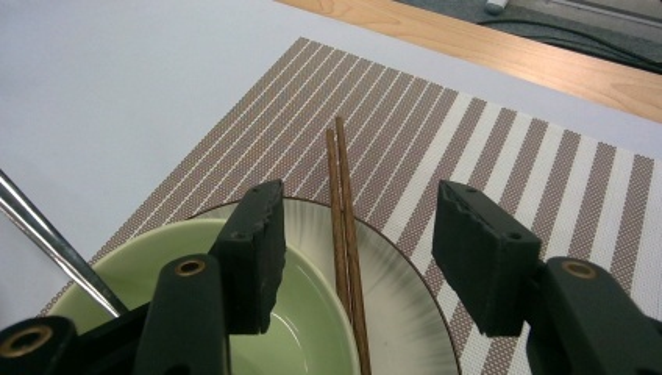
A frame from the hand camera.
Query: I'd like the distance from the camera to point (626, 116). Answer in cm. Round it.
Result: 25 cm
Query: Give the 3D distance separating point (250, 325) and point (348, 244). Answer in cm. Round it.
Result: 11 cm
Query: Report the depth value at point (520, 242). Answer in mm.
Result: 66 mm
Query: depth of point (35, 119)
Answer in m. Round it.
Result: 0.28 m
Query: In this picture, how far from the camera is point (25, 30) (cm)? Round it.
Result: 34 cm
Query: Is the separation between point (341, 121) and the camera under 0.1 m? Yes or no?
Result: no
